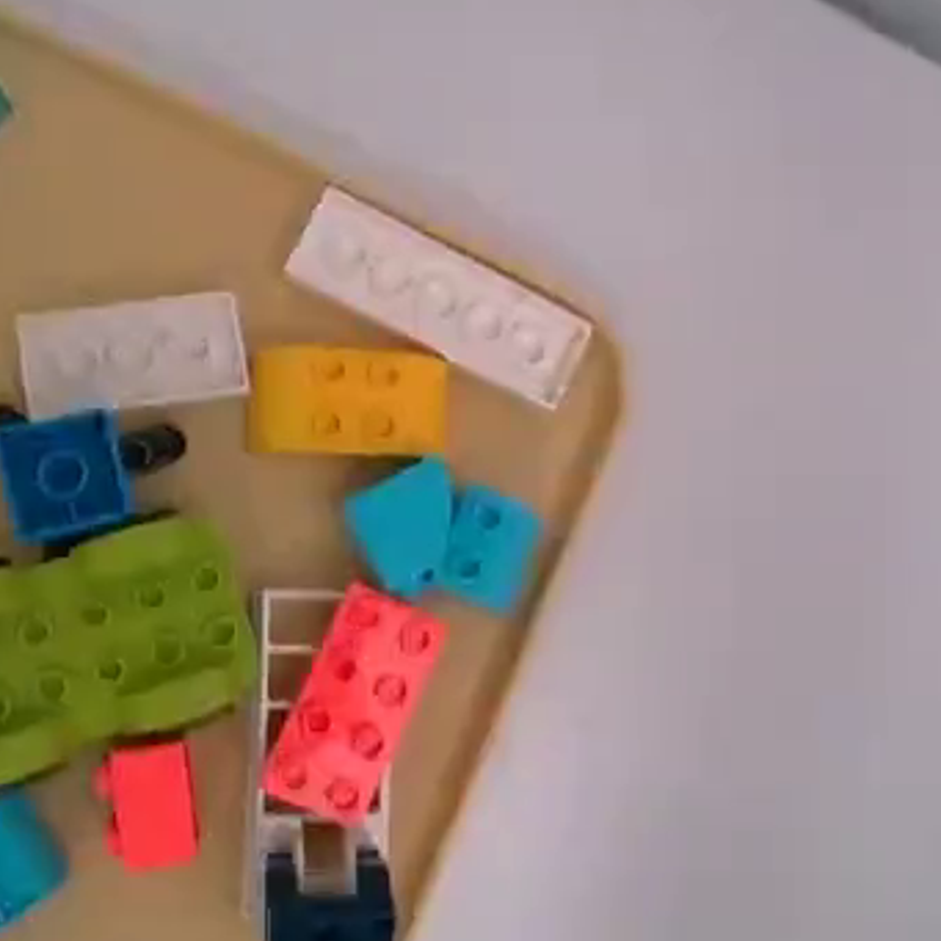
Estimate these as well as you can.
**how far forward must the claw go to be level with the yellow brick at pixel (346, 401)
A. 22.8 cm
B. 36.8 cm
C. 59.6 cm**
A. 22.8 cm

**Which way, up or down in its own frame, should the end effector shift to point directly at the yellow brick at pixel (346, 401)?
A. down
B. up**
A. down

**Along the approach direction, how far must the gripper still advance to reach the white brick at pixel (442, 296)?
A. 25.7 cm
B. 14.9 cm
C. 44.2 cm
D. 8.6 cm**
A. 25.7 cm

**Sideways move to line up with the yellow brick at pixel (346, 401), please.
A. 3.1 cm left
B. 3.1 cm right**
A. 3.1 cm left

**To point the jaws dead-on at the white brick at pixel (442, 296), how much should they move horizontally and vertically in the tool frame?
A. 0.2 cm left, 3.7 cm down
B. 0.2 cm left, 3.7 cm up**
A. 0.2 cm left, 3.7 cm down

